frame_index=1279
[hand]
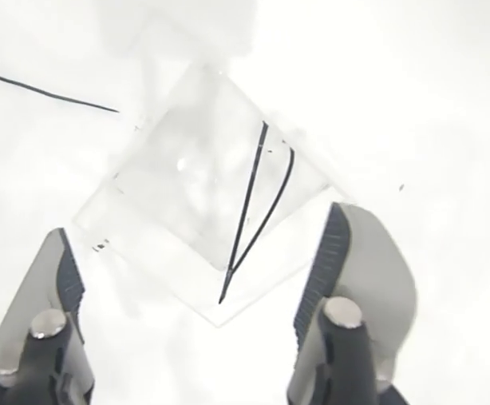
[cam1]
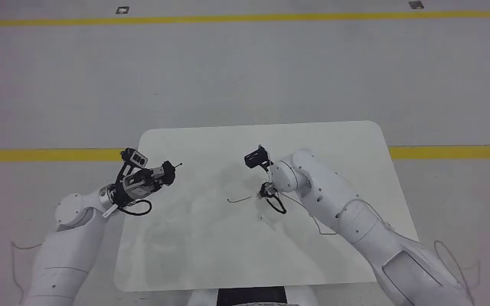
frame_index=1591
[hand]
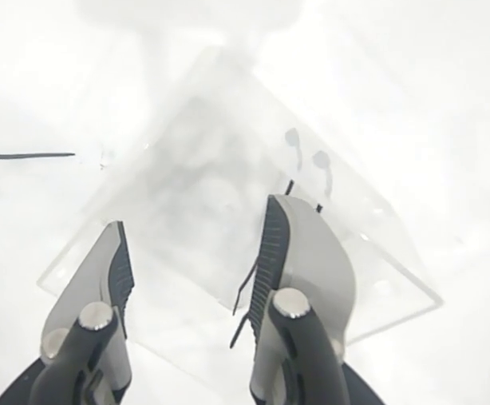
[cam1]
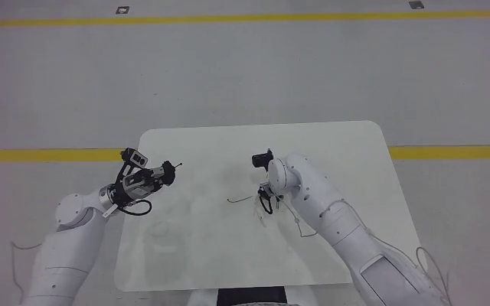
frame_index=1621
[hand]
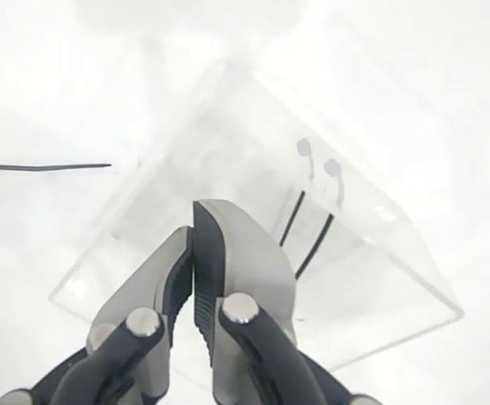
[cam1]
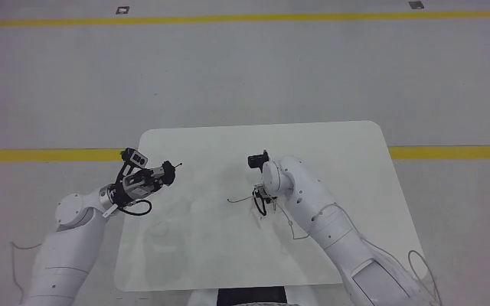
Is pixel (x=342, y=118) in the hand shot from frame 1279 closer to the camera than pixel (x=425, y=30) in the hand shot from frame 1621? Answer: No
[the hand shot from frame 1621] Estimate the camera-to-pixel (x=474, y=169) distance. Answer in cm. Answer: 13.1 cm
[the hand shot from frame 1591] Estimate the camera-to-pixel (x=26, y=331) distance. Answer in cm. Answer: 20.5 cm
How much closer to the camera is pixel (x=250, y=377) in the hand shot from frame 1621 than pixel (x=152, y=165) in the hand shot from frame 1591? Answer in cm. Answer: 6.3 cm
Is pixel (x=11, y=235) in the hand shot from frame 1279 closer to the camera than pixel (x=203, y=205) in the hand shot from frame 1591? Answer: No
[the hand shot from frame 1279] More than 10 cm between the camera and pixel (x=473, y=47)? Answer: Yes
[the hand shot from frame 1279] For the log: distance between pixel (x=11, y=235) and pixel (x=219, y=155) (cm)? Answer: 14.0 cm
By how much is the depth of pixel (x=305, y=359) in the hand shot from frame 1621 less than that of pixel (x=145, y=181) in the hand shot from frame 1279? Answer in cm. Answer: 11.3 cm
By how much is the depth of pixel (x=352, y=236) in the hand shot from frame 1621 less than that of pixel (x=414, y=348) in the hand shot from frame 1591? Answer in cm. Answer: 4.0 cm
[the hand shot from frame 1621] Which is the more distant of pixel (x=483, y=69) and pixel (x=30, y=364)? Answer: Pixel (x=30, y=364)
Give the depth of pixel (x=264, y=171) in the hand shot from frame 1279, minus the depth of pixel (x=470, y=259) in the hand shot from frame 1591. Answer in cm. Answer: 3.2 cm
